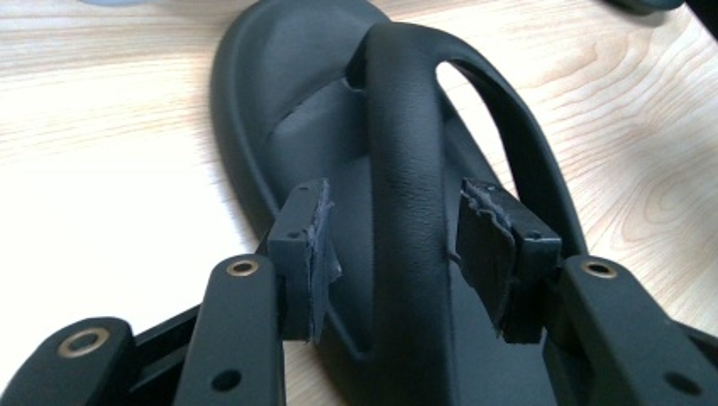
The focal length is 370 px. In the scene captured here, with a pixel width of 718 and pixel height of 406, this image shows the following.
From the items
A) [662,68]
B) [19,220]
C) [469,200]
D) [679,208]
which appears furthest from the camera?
[662,68]

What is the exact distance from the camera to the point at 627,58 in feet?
1.007

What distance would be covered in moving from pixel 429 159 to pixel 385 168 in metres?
0.014

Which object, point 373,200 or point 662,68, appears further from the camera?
point 662,68

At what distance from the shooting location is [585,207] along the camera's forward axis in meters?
0.221

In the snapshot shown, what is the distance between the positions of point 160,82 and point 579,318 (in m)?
0.174

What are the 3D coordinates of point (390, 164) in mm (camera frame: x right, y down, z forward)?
(11, -12, 118)

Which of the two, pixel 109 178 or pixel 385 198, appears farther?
pixel 109 178

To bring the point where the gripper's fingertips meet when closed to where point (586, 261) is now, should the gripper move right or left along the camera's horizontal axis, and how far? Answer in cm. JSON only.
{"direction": "right", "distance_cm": 3.4}

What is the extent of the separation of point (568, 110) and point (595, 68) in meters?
0.066

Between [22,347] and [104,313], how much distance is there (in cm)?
2.2

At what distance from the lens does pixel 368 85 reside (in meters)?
0.130

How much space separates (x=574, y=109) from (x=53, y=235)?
0.979ft

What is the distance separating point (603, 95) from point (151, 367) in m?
0.325

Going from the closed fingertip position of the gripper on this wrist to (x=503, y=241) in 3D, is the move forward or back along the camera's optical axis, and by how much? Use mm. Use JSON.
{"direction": "back", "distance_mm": 33}

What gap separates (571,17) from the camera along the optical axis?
30.0 cm

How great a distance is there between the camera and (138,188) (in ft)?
0.462

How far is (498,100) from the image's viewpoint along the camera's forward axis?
0.147 m

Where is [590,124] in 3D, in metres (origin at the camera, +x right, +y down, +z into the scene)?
(0.163, -0.054, 0.254)

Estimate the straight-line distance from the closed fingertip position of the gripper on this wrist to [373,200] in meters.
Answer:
0.012

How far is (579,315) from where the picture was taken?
0.202 ft

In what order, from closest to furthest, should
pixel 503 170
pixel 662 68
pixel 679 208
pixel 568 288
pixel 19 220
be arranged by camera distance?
pixel 568 288 < pixel 19 220 < pixel 503 170 < pixel 679 208 < pixel 662 68

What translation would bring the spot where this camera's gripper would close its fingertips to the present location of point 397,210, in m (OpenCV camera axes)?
(0.002, -0.004, 0.002)

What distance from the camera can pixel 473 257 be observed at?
0.097m

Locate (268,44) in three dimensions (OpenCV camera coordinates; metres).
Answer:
(-0.039, -0.070, 0.162)

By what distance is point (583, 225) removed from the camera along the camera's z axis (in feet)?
0.704

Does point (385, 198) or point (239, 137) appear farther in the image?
point (239, 137)
